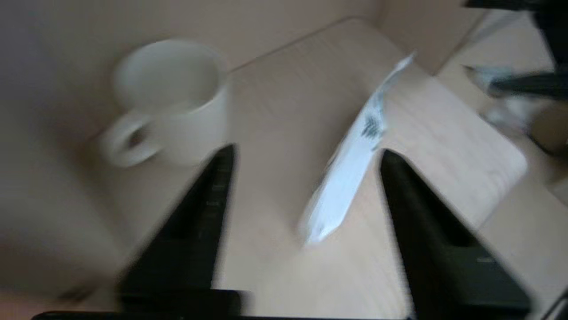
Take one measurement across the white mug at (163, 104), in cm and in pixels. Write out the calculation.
Physical size: about 11.2 cm
Edge pixels: (163, 40), (163, 157)
Apparent size = 157 - 40 = 117 px
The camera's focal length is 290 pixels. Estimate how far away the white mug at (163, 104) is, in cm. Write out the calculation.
Depth = focal length * physical size / apparent size = 290 * 11.2 / 117 = 27.8 cm
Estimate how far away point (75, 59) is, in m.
0.251
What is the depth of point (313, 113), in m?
0.376
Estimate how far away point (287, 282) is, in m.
0.278
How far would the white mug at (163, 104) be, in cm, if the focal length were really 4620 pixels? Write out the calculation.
Depth = focal length * physical size / apparent size = 4620 * 11.2 / 117 = 442.3 cm
